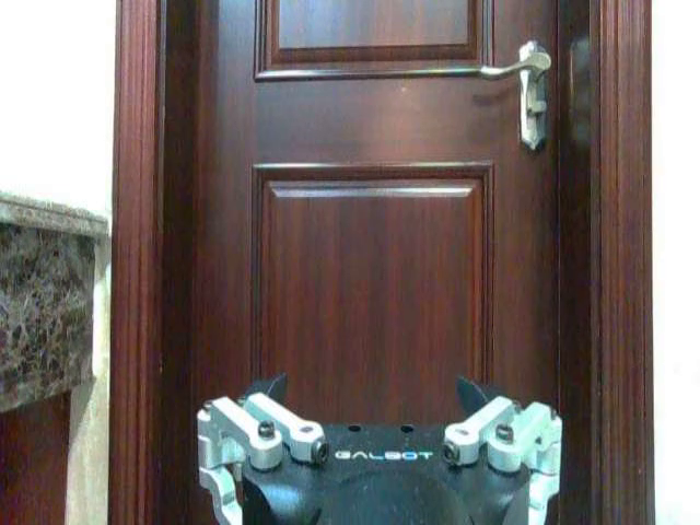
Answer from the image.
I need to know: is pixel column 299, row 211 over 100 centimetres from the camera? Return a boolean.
false
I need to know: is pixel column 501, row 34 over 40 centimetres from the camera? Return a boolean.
true
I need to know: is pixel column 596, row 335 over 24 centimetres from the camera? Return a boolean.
true
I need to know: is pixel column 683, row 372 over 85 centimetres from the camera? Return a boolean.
false
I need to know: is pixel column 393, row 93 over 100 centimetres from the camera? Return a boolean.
false
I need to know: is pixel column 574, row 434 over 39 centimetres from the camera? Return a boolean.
true
